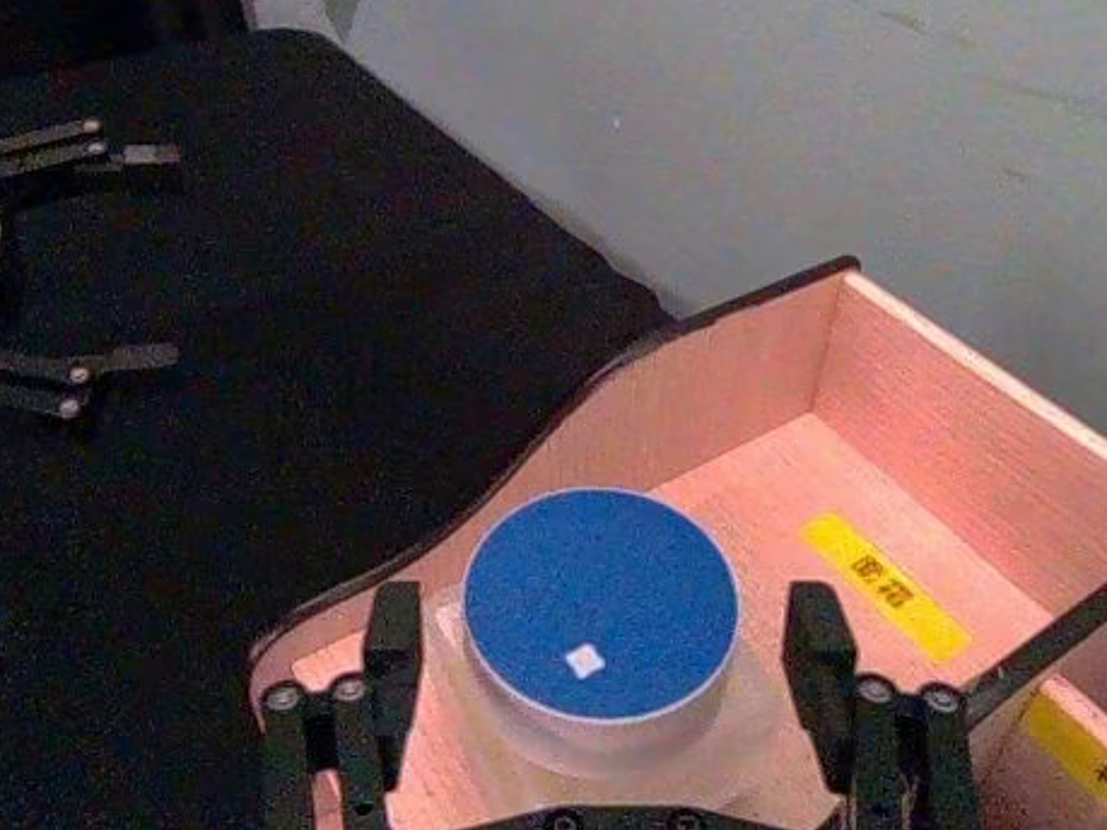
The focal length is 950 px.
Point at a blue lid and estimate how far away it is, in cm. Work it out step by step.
Pixel: (601, 601)
Opposite edges: (464, 604), (736, 604)
Size in pixels = 736 - 464 = 272 px
Real size ≈ 5.1 cm
Distance = focal length × real size / size in pixels = 950 × 5.1 / 272 = 17.8 cm
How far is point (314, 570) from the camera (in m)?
0.354
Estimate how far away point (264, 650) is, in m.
0.226
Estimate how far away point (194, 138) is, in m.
0.629
